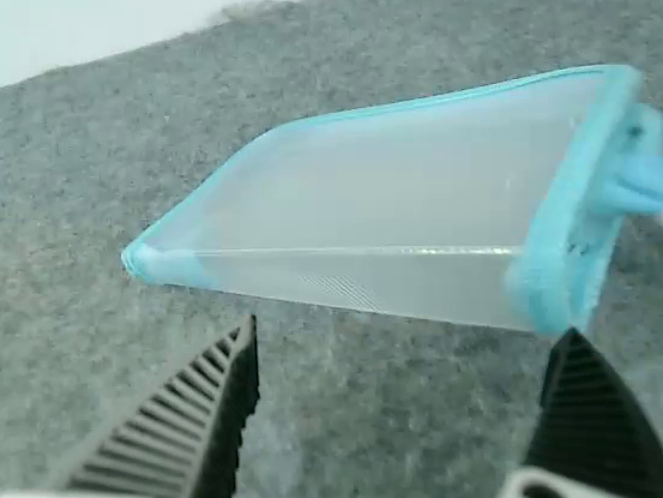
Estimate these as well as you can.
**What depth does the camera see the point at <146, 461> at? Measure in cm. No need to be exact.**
It's roughly 8 cm from the lens.

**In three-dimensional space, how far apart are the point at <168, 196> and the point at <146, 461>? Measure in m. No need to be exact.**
Around 0.26 m.

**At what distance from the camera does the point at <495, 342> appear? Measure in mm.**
About 243 mm from the camera.

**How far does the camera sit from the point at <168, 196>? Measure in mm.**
I'd estimate 320 mm.

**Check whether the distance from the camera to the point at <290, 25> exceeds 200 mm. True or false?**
true

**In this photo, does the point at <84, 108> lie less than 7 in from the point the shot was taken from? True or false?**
false

